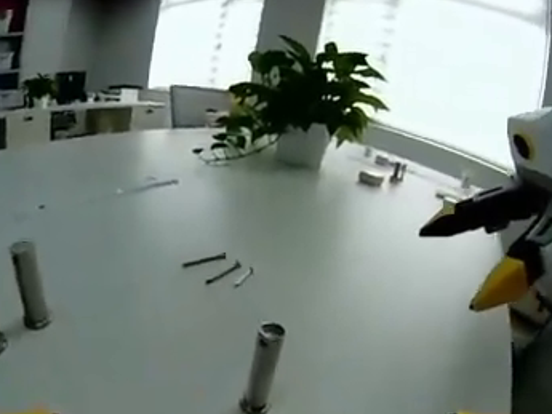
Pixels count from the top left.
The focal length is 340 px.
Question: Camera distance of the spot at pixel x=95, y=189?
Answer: 49.5 centimeters or so.

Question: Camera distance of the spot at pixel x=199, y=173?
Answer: 67.3 centimeters or so.

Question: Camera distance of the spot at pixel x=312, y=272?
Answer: 36.2 centimeters or so.

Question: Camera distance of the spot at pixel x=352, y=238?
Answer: 48.3 centimeters or so.

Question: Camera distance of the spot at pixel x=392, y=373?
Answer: 22.8 centimeters or so.

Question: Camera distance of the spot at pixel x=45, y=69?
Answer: 397.6 centimeters or so.

